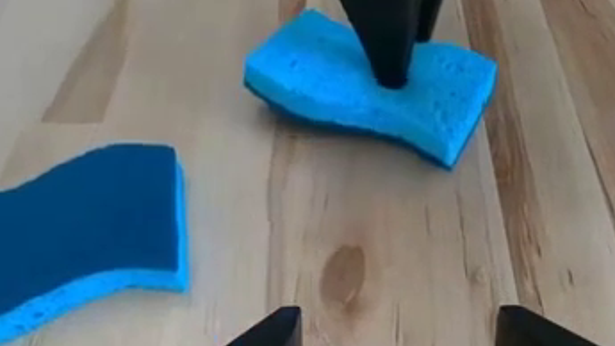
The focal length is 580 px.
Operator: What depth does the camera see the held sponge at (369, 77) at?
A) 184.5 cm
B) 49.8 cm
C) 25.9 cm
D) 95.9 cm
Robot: C)
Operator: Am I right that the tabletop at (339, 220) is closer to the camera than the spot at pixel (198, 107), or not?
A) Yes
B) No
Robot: A)
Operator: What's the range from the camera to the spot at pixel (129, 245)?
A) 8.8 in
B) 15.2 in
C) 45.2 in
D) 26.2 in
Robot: A)
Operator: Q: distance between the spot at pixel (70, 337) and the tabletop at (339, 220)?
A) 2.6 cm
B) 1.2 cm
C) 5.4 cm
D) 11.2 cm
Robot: D)
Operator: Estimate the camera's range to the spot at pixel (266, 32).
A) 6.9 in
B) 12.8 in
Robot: B)
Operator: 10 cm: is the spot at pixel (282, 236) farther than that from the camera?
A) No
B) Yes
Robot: B)
